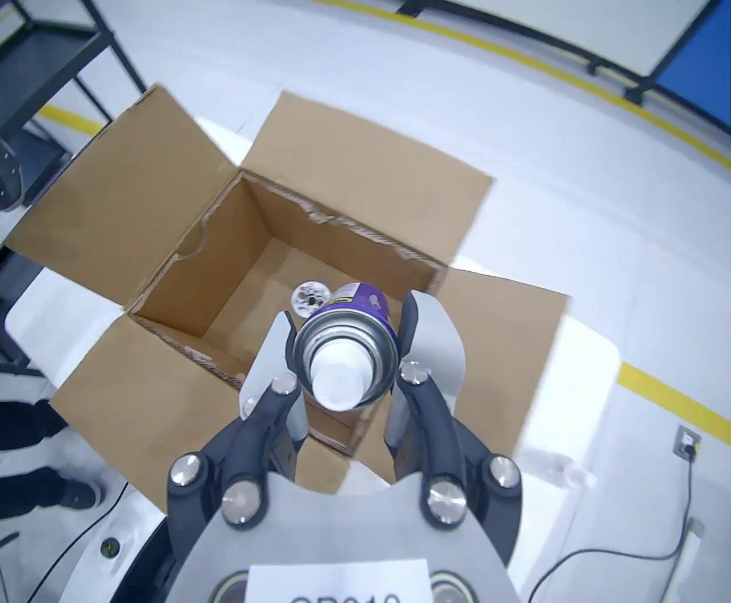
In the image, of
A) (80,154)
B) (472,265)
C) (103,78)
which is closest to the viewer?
(80,154)

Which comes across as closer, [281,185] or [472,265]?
[281,185]

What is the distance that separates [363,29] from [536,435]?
7.774 ft

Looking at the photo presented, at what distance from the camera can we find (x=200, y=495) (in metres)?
0.065

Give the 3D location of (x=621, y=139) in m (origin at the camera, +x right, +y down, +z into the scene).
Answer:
(1.431, -0.908, 1.335)

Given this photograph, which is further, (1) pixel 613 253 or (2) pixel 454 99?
(2) pixel 454 99

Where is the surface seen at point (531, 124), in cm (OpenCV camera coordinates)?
(94.0, -97.8, 138.1)

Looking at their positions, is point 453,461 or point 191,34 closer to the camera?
point 453,461

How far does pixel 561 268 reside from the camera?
1138 mm

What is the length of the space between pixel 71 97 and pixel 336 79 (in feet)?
5.202

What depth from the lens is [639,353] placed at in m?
1.025

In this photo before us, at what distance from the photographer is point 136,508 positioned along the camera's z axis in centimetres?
61.3

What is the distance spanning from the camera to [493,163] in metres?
1.314

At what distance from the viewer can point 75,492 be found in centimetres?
81.6

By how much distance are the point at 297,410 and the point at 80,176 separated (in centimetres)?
36.2

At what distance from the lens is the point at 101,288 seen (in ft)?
0.993

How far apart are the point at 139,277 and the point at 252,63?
195.4 centimetres

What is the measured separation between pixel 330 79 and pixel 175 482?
78.37 inches

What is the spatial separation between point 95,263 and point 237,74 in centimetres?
188.0

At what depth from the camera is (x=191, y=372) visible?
28.5 cm

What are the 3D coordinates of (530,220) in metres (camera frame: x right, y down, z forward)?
(0.786, -0.385, 1.208)

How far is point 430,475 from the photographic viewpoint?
2.52 inches

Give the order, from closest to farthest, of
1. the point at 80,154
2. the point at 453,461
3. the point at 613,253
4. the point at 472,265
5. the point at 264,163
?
1. the point at 453,461
2. the point at 80,154
3. the point at 264,163
4. the point at 472,265
5. the point at 613,253
